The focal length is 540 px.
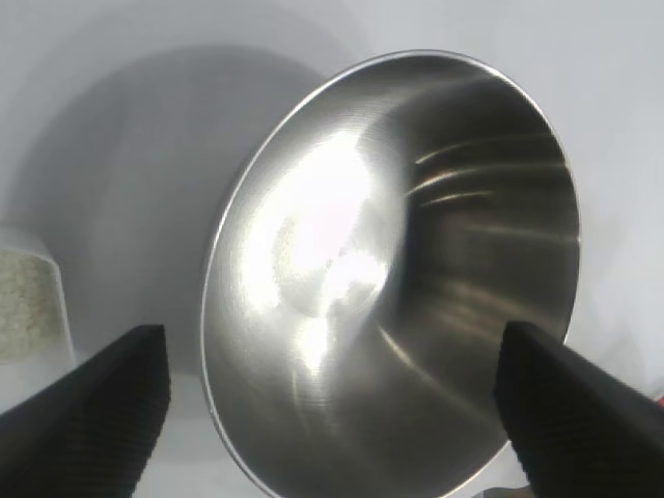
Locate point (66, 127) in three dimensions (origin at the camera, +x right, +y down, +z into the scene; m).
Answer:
(-0.120, -0.048, 0.239)

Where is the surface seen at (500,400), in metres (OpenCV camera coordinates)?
(0.037, 0.038, 0.122)

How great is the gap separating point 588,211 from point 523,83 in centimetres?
13.8

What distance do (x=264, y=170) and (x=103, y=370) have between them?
193mm

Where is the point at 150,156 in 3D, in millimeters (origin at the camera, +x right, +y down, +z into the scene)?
(-91, -38, 260)

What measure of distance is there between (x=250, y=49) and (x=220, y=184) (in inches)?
2.76

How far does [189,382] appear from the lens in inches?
11.51

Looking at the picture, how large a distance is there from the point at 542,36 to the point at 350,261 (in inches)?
8.05

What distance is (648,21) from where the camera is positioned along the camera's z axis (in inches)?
16.73

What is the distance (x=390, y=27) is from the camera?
308 mm

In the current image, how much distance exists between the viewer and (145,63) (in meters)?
0.252

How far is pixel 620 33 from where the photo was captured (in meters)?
0.409

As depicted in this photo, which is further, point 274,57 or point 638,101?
point 638,101

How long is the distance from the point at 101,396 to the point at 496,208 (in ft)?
0.803

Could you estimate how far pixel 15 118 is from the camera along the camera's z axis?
228 millimetres

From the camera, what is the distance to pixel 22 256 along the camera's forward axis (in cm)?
23.4

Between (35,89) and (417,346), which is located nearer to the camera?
(35,89)

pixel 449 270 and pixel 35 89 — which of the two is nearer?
pixel 35 89

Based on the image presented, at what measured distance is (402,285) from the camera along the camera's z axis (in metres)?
0.337

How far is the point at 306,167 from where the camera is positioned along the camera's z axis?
0.290 metres

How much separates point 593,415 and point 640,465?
0.013m
